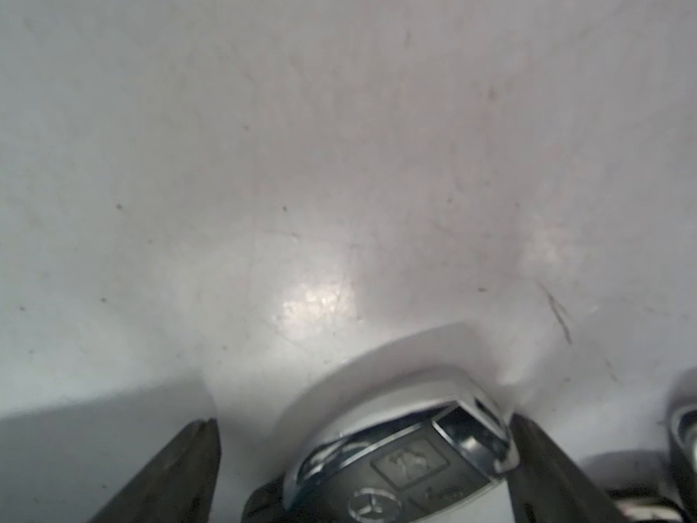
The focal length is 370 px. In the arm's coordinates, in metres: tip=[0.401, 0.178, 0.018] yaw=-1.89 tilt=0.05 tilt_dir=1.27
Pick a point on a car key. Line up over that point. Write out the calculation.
Car key: pixel (395, 466)
Going straight down, the gripper lands at: (365, 441)
Error right in the picture ≈ 0.007 m
Error up in the picture ≈ 0.007 m (measured in the arm's xy plane; from this camera angle, the point appears below the landing spot)
Picture right, in the arm's axes = (cos(yaw), sin(yaw)) = (cos(-1.89), sin(-1.89)) = (-0.314, -0.949)
Picture up, in the arm's axes = (-sin(yaw), cos(yaw)) = (0.949, -0.314)
Move = error right · picture right + error up · picture up = 0.007 · (-0.314, -0.949) + 0.007 · (0.949, -0.314) = (0.004, -0.009) m
Goal = tip + move = (0.401, 0.178) + (0.004, -0.009) = (0.405, 0.169) m
Length of the move = √(0.004² + (-0.009)²) = 0.010 m
Lined up to begin with (within 0.02 m)? 0.010 < 0.02, so yes
